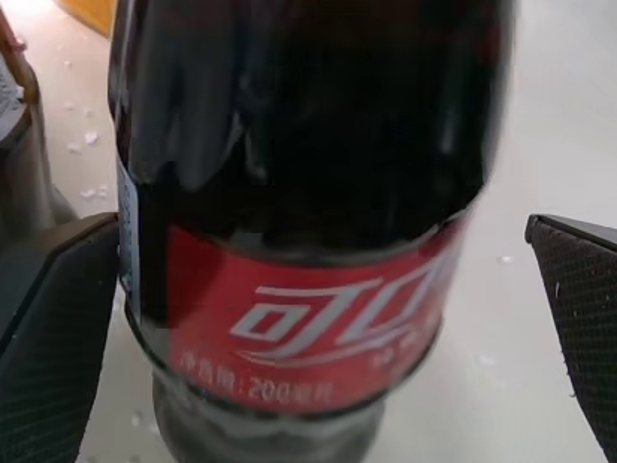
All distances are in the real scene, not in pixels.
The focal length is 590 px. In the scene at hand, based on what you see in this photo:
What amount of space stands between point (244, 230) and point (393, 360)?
38 mm

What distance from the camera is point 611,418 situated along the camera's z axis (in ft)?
0.272

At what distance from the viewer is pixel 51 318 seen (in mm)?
70

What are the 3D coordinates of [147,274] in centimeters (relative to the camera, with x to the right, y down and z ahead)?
(-2.2, 0.6, 8.1)

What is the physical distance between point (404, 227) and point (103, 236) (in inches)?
1.86

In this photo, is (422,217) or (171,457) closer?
(422,217)

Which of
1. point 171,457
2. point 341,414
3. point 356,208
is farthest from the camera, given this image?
point 171,457

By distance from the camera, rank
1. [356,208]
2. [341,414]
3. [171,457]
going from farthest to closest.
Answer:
1. [171,457]
2. [341,414]
3. [356,208]

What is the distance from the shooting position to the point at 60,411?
0.239 ft

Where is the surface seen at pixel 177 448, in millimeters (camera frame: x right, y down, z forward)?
(-32, 52, 143)

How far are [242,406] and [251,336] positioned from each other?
0.018 meters

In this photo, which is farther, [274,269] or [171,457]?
[171,457]

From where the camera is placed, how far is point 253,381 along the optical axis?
0.088 m

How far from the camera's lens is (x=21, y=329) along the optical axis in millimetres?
64

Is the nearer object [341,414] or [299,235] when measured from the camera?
[299,235]

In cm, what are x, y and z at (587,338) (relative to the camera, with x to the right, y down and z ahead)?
(4.0, 1.5, 8.9)

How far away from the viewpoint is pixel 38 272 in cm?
7.1

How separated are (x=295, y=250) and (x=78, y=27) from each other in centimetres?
22.5

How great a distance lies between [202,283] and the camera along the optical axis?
0.248 feet

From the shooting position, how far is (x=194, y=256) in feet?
0.240

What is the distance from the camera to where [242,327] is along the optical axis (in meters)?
0.079
